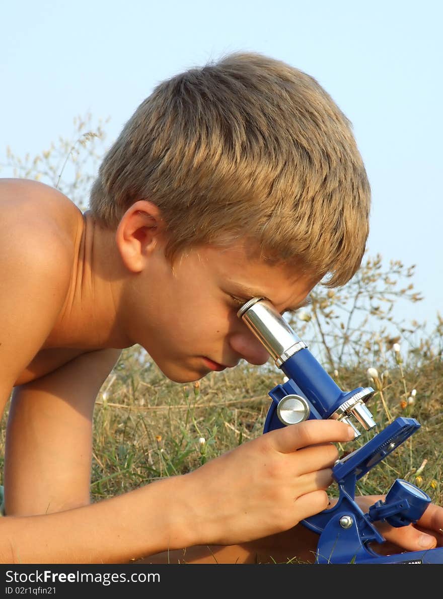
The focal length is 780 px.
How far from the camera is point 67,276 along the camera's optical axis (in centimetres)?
223

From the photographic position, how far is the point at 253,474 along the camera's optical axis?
203 centimetres

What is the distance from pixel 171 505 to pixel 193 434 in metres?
1.68

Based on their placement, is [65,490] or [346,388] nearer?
[65,490]

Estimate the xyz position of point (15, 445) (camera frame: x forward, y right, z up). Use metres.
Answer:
(2.96, -0.78, -0.55)

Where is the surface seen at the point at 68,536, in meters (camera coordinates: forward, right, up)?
(2.02, -0.39, -0.61)

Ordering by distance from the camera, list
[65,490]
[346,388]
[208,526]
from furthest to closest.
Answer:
[346,388] → [65,490] → [208,526]

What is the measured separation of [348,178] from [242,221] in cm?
36

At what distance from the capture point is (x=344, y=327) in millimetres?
4766

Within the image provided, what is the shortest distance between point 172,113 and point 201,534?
1.25 meters

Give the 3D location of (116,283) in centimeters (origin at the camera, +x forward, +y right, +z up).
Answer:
(249, -33, 5)

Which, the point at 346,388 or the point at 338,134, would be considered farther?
the point at 346,388

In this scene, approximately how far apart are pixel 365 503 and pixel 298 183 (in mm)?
1033

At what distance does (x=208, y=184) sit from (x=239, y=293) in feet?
1.10

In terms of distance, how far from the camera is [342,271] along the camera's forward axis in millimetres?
2447

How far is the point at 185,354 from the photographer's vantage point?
2.41 m

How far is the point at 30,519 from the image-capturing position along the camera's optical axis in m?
2.06

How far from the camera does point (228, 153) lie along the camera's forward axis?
7.46ft

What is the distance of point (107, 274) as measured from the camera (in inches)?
98.3

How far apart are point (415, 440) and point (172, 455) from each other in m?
1.09

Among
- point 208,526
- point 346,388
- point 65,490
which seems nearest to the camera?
point 208,526

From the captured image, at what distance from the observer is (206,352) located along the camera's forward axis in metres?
2.36

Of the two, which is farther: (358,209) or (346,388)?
(346,388)
